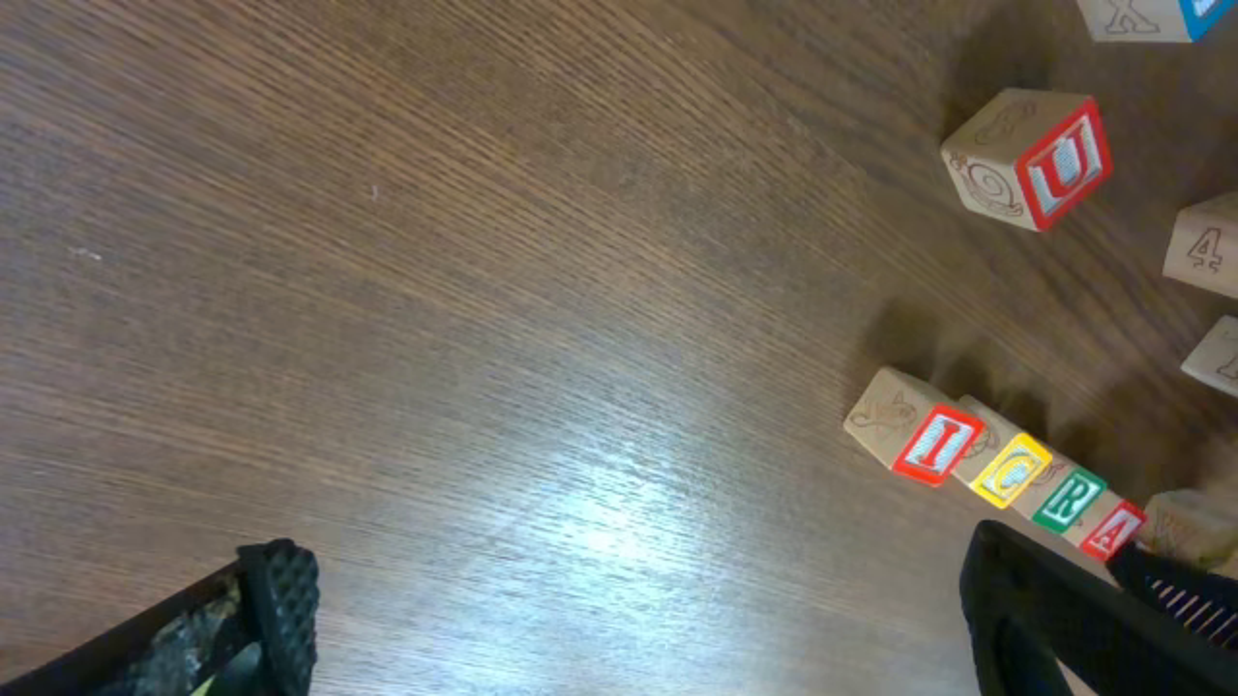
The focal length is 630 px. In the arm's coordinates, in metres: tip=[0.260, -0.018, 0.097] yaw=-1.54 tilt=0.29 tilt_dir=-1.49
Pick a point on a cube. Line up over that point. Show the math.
Cube: at (1202, 258)
Where the gripper would land: (515, 309)
Offset right in the picture ≈ 0.273 m
Offset up in the picture ≈ 0.002 m
Picture right, in the arm's axes = (cos(yaw), sin(yaw)) = (cos(-1.54), sin(-1.54)) = (0.031, -1.000)
Picture up, in the arm's axes = (-sin(yaw), cos(yaw)) = (1.000, 0.031)
Move = offset right · picture right + offset up · picture up = 0.273 · (0.031, -1.000) + 0.002 · (1.000, 0.031) = (0.010, -0.273) m
Goal = tip + move = (0.260, -0.018) + (0.010, -0.273) = (0.270, -0.291) m
Distance to move = √(0.010² + (-0.273)²) = 0.273 m
Lined up before the move (within 0.02 m)? 0.273 ≥ 0.02, so no
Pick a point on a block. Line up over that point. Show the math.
Block: at (1026, 155)
Where the gripper would land: (515, 309)
Offset right in the picture ≈ 0.148 m
Offset up in the picture ≈ 0.046 m
Picture right, in the arm's axes = (cos(yaw), sin(yaw)) = (cos(-1.54), sin(-1.54)) = (0.031, -1.000)
Picture up, in the arm's axes = (-sin(yaw), cos(yaw)) = (1.000, 0.031)
Move = offset right · picture right + offset up · picture up = 0.148 · (0.031, -1.000) + 0.046 · (1.000, 0.031) = (0.051, -0.147) m
Goal = tip + move = (0.260, -0.018) + (0.051, -0.147) = (0.311, -0.165) m
Distance to move = √(0.051² + (-0.147)²) = 0.156 m
Lined up before the move (within 0.02 m)? 0.156 ≥ 0.02, so no
